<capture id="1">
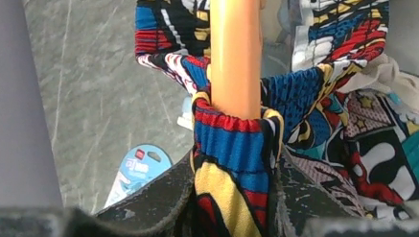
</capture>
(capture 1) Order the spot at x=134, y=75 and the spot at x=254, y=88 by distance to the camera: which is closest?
The spot at x=254, y=88
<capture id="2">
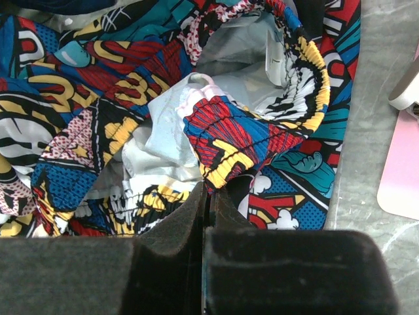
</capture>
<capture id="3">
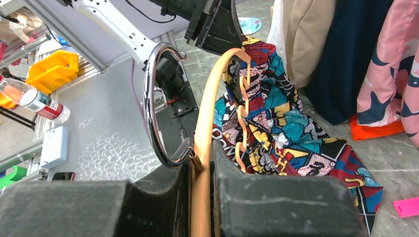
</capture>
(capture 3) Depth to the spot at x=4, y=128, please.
215 cm
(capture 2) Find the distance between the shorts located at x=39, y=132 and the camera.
20 cm
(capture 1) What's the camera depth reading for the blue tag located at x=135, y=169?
57 cm
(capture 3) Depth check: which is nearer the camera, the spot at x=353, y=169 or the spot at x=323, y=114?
The spot at x=353, y=169
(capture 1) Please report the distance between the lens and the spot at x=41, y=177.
62 cm
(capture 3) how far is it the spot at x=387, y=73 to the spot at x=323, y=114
16 cm
